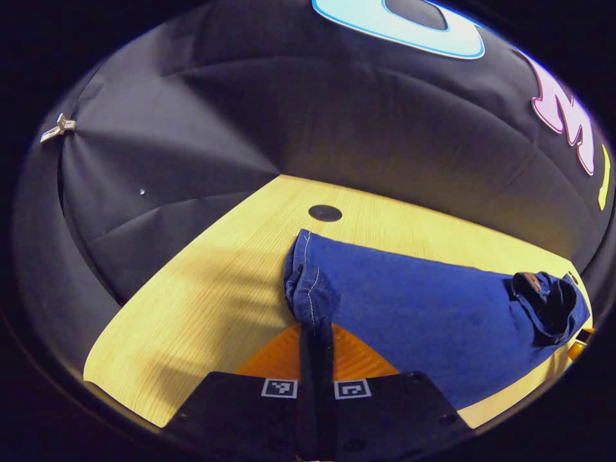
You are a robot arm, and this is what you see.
Give the depth of pixel (278,311) relative to the camera.
Answer:
Approximately 173 millimeters.
Give the depth of pixel (231,348) relative to the camera.
Answer:
Approximately 135 millimeters.
Give the depth of pixel (466,325) relative to the camera.
Answer:
Approximately 152 millimeters.
Give the depth of pixel (225,254) relative to the camera.
Answer:
Approximately 225 millimeters.
Give the depth of pixel (215,243) relative to the camera.
Answer:
Approximately 237 millimeters.
Give the depth of pixel (399,206) relative to the camera.
Answer:
Approximately 381 millimeters.
